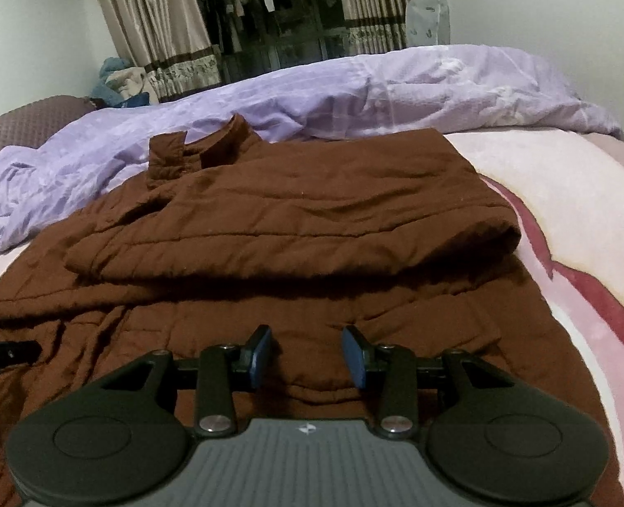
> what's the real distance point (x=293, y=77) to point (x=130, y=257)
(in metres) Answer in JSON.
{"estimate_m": 0.534}
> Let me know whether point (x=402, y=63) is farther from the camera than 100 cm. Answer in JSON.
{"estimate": false}
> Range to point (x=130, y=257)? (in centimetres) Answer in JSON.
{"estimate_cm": 21.4}
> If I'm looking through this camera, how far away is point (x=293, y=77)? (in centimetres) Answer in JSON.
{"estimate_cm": 57.8}
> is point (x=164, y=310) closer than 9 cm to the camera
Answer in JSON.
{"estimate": false}
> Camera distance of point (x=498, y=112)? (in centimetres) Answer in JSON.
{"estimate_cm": 38.3}
